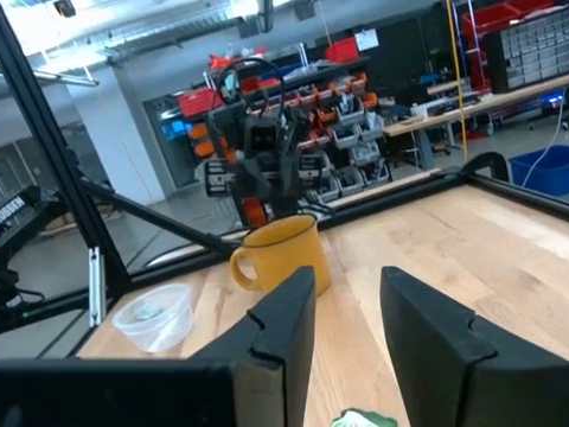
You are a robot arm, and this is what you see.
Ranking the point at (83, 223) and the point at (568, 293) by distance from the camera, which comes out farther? The point at (83, 223)
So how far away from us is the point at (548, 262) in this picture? 41.3 cm
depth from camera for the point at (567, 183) 243.3 cm
